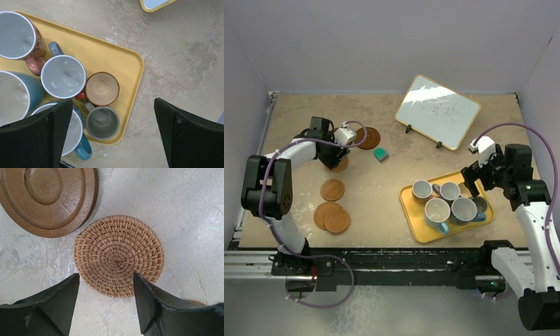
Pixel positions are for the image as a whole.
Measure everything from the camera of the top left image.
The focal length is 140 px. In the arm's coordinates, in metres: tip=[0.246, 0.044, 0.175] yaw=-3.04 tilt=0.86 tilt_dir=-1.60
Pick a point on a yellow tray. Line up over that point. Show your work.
Yellow tray: pixel (105, 56)
Spot straight below the gripper: (103, 89)
Error right in the image ≈ 0.005 m
Error up in the image ≈ 0.076 m
Image right, in the arm's axes = (cos(yaw), sin(yaw)) = (cos(-3.04), sin(-3.04)) = (-0.995, -0.101)
Image up, in the arm's axes = (-sin(yaw), cos(yaw)) = (0.101, -0.995)
Move = error right × image right + error up × image up = 0.005 × (-0.995, -0.101) + 0.076 × (0.101, -0.995) = (0.003, -0.076) m
New position = tip + move = (0.246, 0.044) + (0.003, -0.076) = (0.249, -0.032) m
Distance to move = √(0.003² + (-0.076)²) = 0.076 m
Lined up before moving (within 0.02 m)? 0.076 ≥ 0.02, so no
